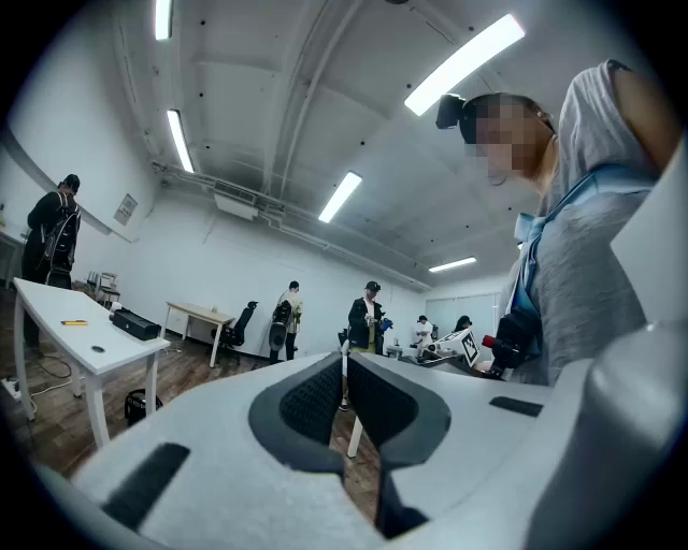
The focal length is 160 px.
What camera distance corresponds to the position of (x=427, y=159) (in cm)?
207.7

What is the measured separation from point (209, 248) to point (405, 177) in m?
4.145

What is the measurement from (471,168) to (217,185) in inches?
174.65

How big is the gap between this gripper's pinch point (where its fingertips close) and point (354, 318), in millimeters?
1801

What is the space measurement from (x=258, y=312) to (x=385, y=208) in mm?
3515

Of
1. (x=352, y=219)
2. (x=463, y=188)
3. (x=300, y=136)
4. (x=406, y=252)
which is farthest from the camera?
(x=406, y=252)

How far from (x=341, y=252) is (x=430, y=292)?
3.416 meters

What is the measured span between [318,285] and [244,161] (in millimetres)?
3032

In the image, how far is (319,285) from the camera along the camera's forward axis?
12.535 feet

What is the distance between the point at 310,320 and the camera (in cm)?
354.7

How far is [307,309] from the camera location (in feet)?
11.738

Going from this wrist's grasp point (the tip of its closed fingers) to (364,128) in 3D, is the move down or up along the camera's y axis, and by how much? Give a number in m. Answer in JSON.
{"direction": "up", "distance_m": 2.117}

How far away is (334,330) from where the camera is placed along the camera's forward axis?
375.2cm

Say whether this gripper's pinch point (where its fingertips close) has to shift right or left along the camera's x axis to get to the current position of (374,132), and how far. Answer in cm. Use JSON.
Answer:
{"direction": "right", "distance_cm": 43.1}

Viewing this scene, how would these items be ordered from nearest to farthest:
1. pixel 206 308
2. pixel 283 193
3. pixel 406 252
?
1. pixel 206 308
2. pixel 283 193
3. pixel 406 252

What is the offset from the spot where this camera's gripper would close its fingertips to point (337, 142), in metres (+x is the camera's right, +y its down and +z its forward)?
(-0.116, -2.095, 1.996)

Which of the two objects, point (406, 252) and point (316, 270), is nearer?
point (316, 270)

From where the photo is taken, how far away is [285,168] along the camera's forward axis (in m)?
2.609

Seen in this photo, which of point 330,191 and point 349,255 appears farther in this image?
point 349,255

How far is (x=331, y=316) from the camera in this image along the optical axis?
12.423 ft

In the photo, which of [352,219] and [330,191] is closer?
[330,191]

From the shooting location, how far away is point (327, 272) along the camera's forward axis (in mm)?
3973

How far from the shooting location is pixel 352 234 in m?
4.230

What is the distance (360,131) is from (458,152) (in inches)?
58.80

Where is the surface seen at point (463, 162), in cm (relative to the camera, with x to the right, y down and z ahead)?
(188.4, -175.2, 190.5)

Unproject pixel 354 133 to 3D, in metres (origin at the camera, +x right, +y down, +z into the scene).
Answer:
(0.149, -2.055, 1.935)

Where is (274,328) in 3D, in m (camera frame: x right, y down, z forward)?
(-1.002, 0.789, 2.177)
